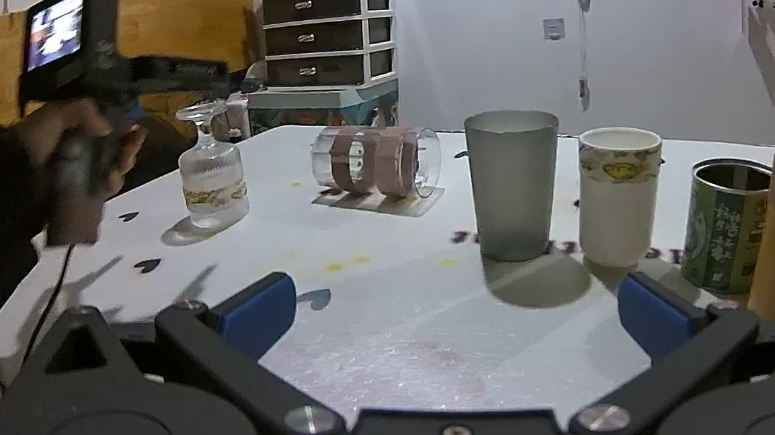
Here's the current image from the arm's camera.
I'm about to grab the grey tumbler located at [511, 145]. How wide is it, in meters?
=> 0.064 meters
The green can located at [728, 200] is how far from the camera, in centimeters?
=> 30.7 centimeters
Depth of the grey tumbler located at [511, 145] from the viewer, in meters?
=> 0.370 meters
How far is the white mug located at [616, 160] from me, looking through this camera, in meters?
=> 0.341 meters
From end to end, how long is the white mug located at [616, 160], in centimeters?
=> 11.0 centimeters
